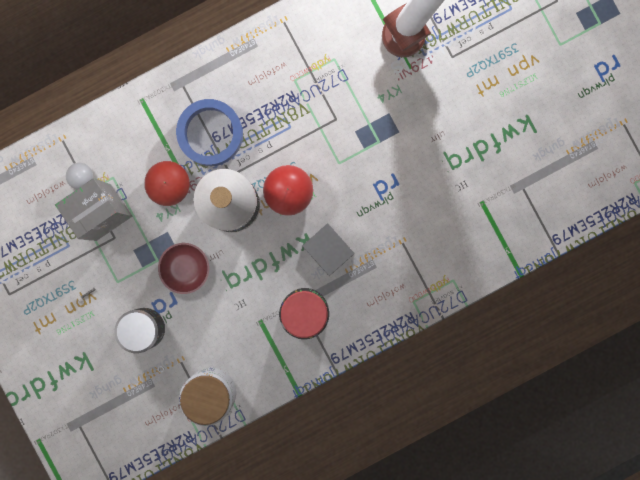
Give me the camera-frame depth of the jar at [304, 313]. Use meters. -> I'd say 2.42 metres.
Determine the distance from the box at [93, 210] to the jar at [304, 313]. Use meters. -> ~0.35 metres
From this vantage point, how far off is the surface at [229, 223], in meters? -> About 2.32 metres.
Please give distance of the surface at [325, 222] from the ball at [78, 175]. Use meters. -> About 0.40 metres apart.
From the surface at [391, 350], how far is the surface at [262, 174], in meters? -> ~0.91 metres
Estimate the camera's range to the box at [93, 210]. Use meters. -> I'd estimate 2.37 metres.
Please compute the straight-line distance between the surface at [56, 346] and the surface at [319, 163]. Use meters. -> Somewhere around 0.51 metres.
